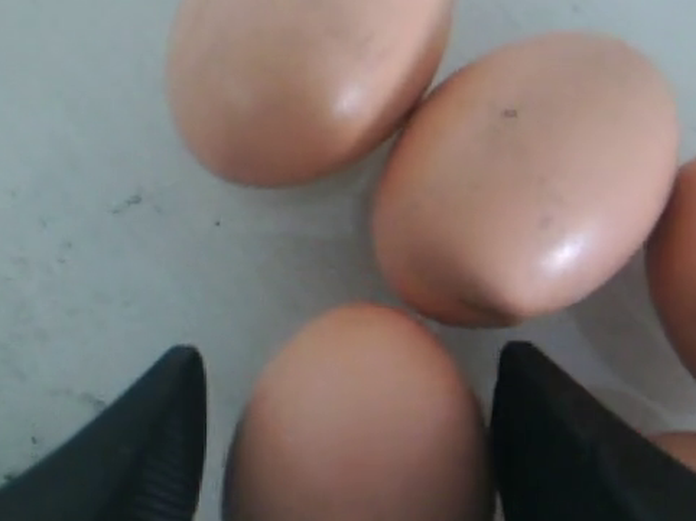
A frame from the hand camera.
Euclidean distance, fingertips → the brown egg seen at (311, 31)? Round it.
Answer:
6 centimetres
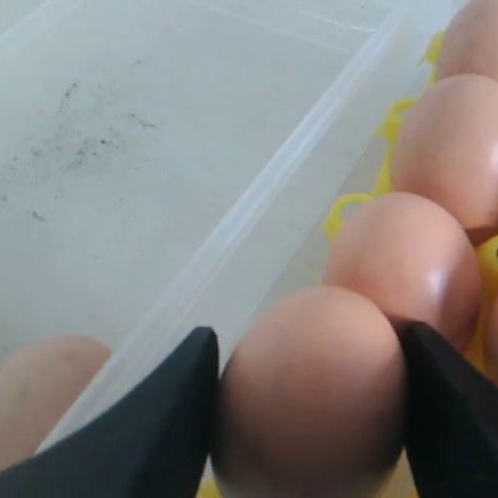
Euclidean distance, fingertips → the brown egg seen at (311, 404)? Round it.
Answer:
3 centimetres
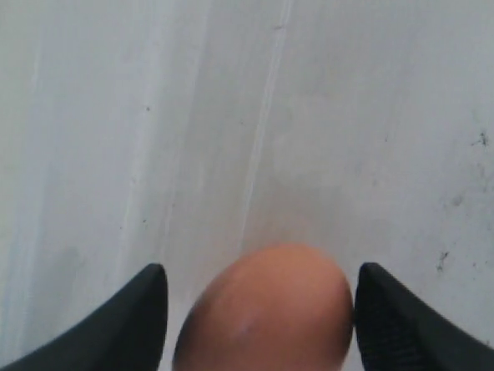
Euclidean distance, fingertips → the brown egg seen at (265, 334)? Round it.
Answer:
2 centimetres
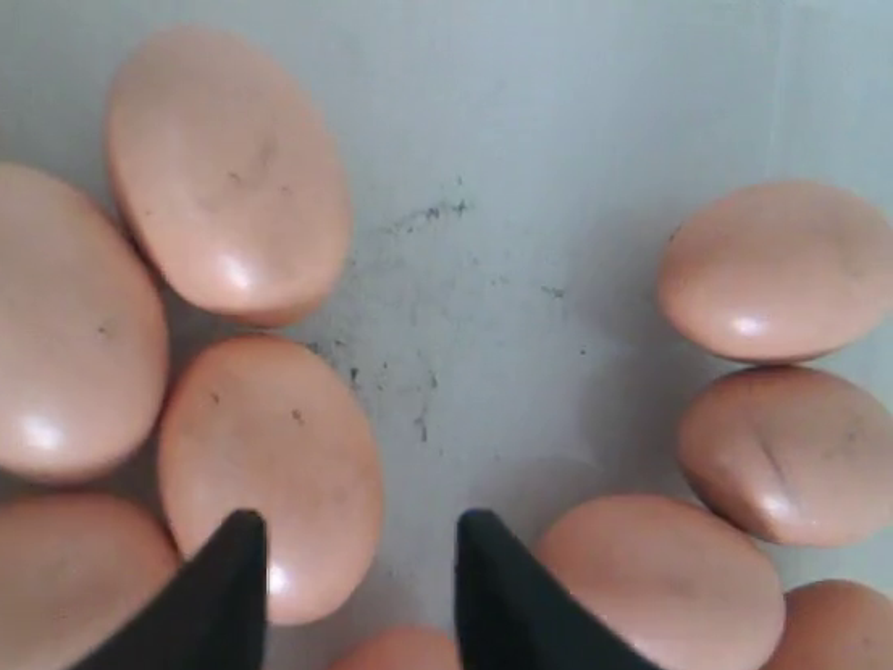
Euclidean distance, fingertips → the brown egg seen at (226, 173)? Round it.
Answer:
7 centimetres
